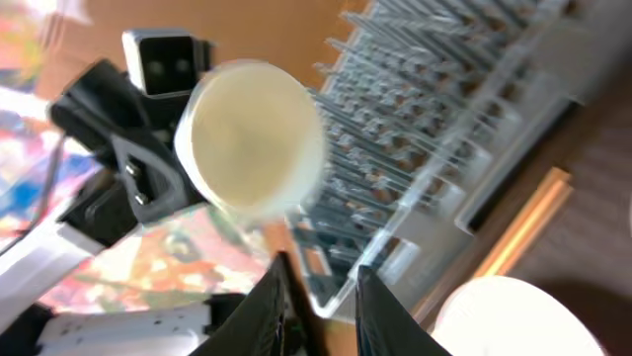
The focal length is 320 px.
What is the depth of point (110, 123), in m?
0.272
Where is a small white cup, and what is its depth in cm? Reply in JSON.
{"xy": [251, 146], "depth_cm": 15.0}
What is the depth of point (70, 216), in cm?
29.7
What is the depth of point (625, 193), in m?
0.236
